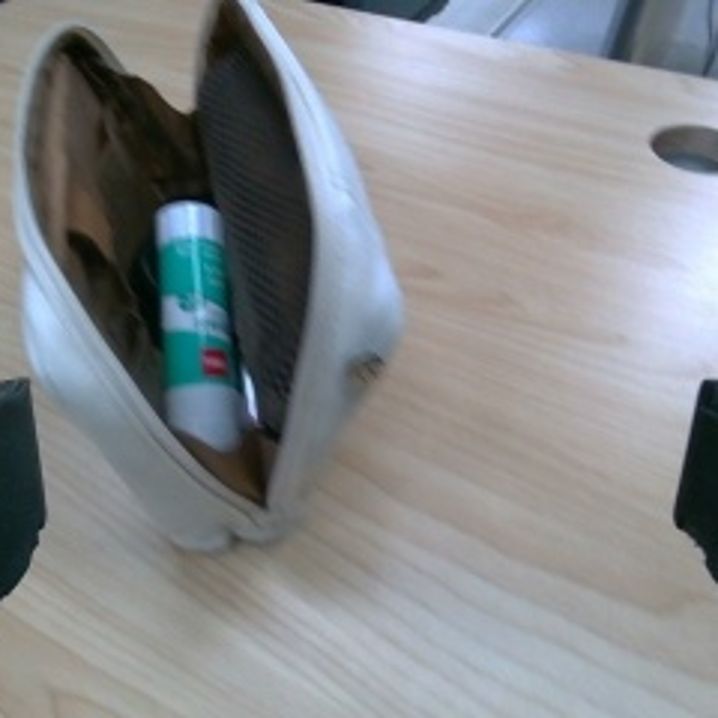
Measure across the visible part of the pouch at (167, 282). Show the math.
True size ≈ 9.0 cm
Edges: (22, 305), (383, 250)
Apparent size = √((383 - 22)² + (305 - 250)²) = 365 px
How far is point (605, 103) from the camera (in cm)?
39.2
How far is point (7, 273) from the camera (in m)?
0.32
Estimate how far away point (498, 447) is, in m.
0.24
